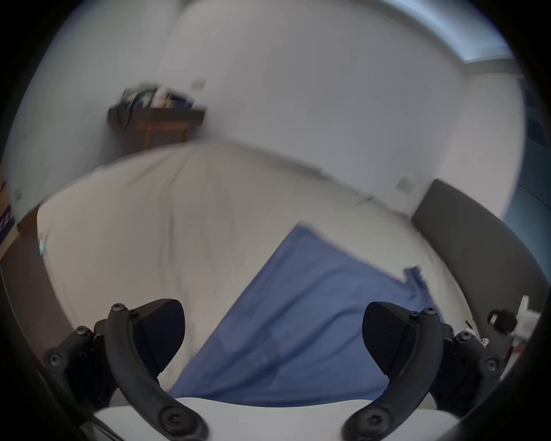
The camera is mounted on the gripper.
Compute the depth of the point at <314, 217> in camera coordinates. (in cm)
~63.2 cm
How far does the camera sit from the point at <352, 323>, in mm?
~283 mm
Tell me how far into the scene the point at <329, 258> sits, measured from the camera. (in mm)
~447 mm
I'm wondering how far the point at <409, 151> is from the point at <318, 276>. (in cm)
~143.8 cm
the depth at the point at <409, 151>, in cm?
~101.8 cm
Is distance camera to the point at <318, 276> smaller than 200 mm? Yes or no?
no
